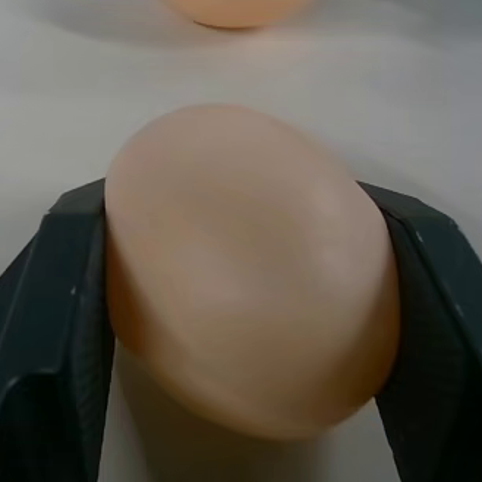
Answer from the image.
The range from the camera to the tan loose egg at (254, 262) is 0.071 meters.
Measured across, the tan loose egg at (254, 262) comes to 0.038 meters.
